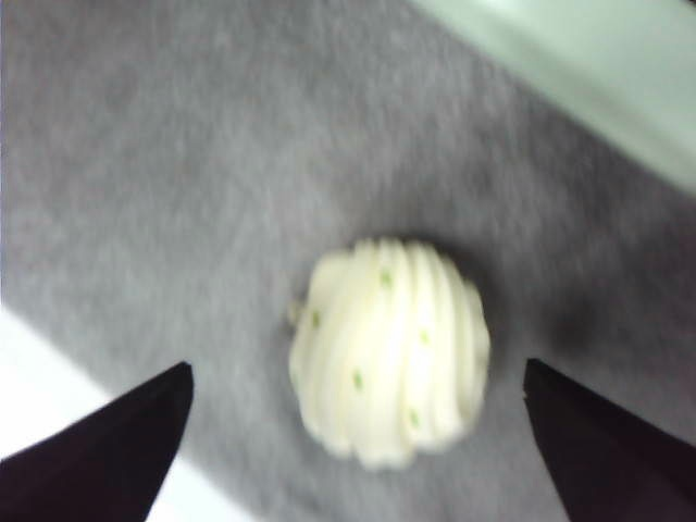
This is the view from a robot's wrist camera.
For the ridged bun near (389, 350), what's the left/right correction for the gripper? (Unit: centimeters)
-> Right by 0.7 centimeters
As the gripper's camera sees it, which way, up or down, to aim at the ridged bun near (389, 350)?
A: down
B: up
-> B
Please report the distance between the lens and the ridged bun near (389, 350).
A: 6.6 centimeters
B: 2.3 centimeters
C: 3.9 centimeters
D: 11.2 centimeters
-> D
